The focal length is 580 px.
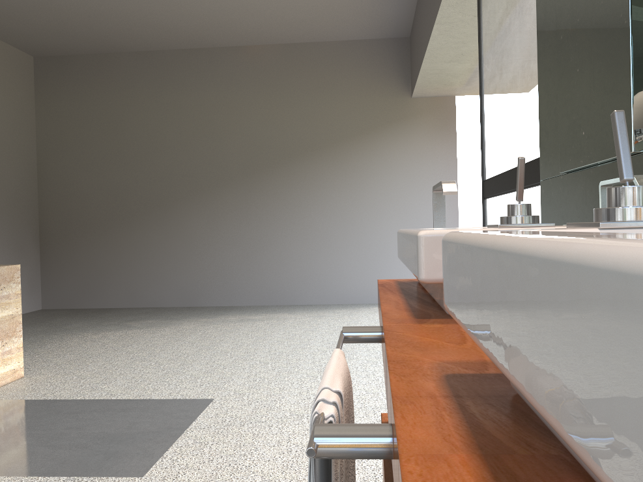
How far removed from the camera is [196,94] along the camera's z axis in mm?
6700

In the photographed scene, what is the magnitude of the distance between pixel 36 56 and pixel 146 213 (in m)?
2.29

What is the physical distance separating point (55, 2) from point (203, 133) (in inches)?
79.2

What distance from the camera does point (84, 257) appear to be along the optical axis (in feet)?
22.5

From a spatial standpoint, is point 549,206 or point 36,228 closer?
point 549,206

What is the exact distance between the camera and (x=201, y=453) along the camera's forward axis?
226 cm

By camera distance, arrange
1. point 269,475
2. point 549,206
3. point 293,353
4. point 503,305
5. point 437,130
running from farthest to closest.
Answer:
point 437,130, point 293,353, point 269,475, point 549,206, point 503,305

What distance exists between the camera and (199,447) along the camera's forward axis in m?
2.33

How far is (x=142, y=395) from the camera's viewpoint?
310 cm

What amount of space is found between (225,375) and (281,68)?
4.19 metres

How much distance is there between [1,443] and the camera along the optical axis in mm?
2446

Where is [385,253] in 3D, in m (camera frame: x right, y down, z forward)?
(0.72, 0.14, 6.55)

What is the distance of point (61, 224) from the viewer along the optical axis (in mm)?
6873

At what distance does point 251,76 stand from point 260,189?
4.27 feet

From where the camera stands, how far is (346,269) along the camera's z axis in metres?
6.59

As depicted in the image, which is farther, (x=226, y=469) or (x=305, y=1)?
(x=305, y=1)

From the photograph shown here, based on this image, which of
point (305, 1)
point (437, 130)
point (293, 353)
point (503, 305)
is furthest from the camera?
point (437, 130)

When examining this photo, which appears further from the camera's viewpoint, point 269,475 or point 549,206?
point 269,475

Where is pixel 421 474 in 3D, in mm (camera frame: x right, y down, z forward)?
(63, 146, 362)

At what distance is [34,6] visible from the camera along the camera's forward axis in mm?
5349

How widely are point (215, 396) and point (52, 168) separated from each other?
494 cm

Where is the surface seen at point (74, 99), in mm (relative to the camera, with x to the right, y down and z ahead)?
(-2915, -1673, 6827)

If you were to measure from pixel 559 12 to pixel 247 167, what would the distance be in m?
5.49
